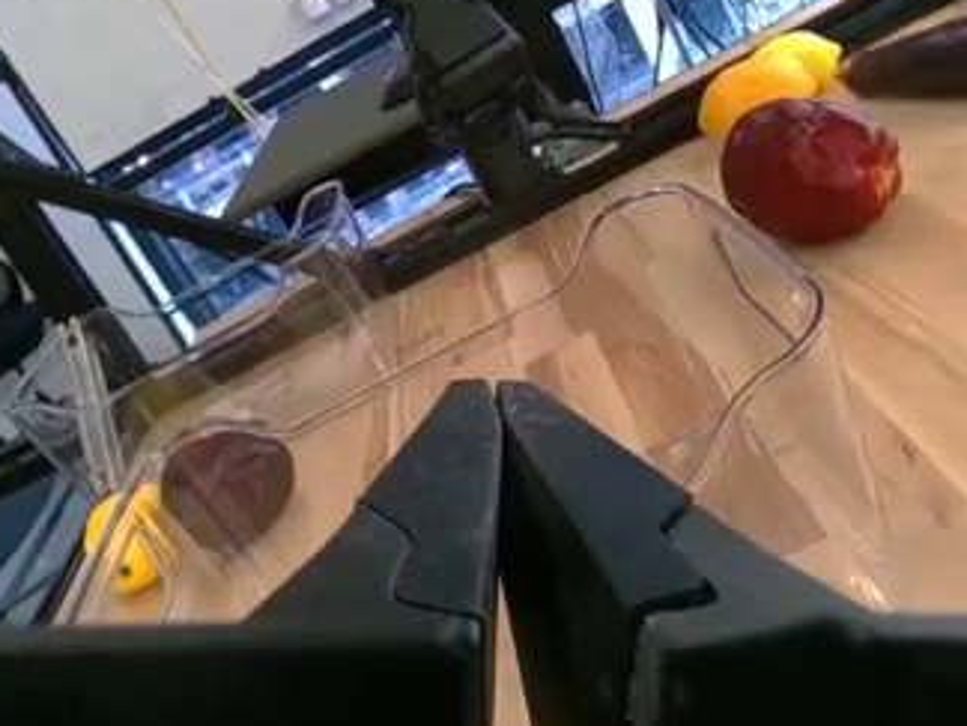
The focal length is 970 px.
[request] If the end effector wanted to touch the dark red round fruit at <228, 479>, how should it shift along each of its own axes? Reply in plain English.
[reply] 11.3cm left, 23.9cm down and 35.2cm forward.
[request] Which direction, left or right, aligns the end effector with the bright red round fruit at <810, 159>? Reply in plain English.
[reply] I'm going with right.
[request] Would moving the gripper 80cm in its pointing direction leave it still before the bright red round fruit at <810, 159>? (yes/no)
[reply] No.
